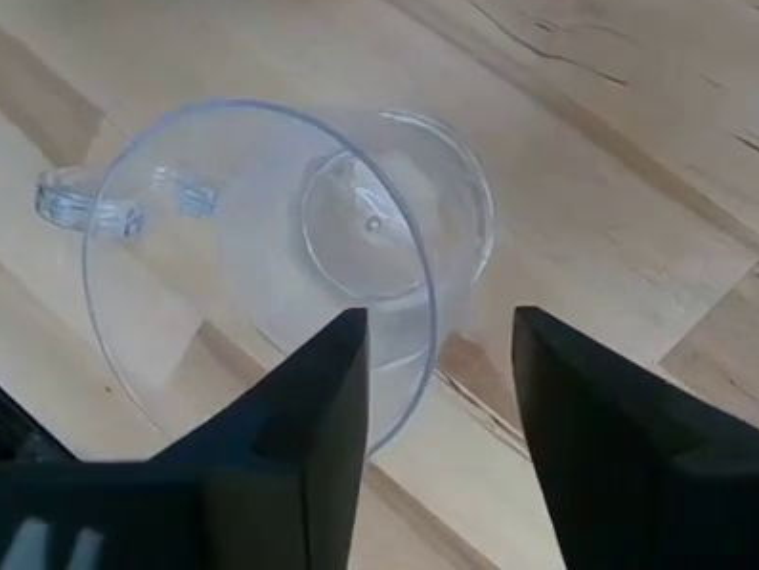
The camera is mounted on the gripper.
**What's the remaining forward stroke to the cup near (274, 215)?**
~96 millimeters

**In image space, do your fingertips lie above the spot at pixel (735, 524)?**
Yes

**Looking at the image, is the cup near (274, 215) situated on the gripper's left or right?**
Left

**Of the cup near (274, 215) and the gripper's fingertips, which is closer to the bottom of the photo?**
The gripper's fingertips

